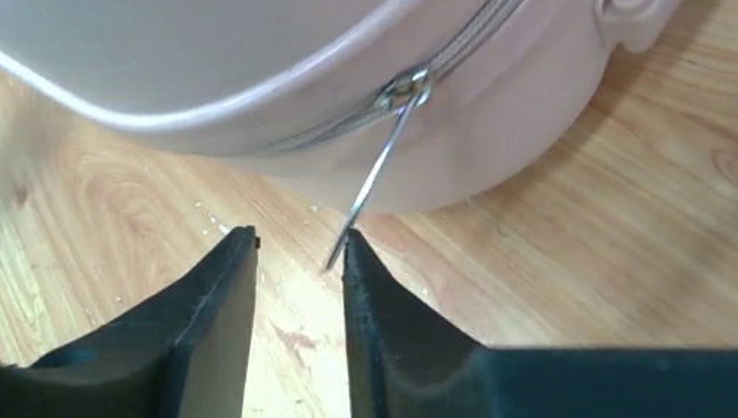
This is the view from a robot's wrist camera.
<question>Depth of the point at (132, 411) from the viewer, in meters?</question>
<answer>Around 0.053 m.</answer>
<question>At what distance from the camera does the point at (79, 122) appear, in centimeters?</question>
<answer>Around 41.1 cm.</answer>
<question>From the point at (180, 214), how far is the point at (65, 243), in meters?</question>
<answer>Around 0.097 m.</answer>
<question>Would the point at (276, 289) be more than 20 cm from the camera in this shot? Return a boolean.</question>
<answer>True</answer>
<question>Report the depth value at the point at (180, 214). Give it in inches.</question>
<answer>Around 13.2 in.</answer>
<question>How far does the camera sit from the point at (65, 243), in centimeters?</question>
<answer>Around 37.6 cm.</answer>
